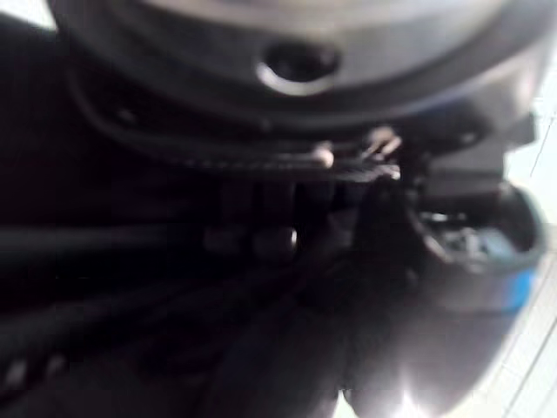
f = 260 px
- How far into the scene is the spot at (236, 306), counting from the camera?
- Depth: 77 mm.
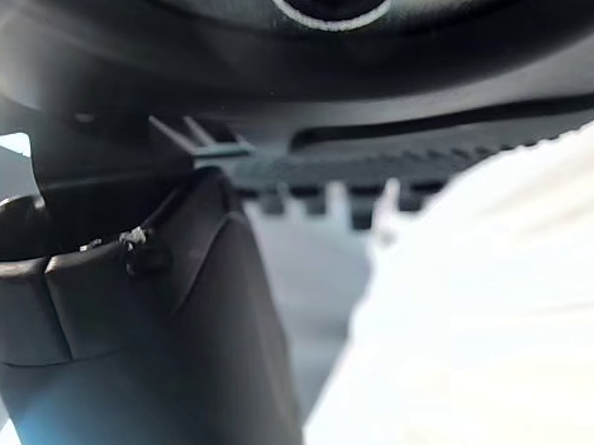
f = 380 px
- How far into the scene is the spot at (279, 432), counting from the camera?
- Depth: 73 mm.
